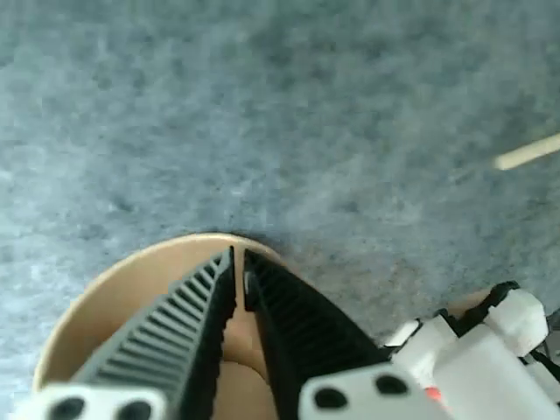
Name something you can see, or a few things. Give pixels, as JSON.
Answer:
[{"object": "stick", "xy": [529, 153]}]

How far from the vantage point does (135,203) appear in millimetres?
116

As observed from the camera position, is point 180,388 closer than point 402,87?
Yes

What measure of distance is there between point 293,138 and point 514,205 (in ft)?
0.354

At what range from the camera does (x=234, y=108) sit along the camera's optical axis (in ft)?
0.350

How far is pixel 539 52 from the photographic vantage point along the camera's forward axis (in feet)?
0.403

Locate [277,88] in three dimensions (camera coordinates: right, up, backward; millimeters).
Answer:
(0, 33, -107)

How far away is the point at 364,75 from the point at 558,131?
0.091m

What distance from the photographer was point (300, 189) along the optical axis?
0.129 metres

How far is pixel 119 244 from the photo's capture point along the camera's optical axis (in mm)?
123

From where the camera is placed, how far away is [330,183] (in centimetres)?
13.1

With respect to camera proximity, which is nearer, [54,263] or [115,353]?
[115,353]

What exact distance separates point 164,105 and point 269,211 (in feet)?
0.159

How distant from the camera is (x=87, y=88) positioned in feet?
0.307

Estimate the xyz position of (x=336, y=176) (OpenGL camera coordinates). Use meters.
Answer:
(0.019, 0.012, -0.130)

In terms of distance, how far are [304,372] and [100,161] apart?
0.074m

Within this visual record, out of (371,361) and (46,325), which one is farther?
(46,325)

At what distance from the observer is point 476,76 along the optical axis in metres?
0.123
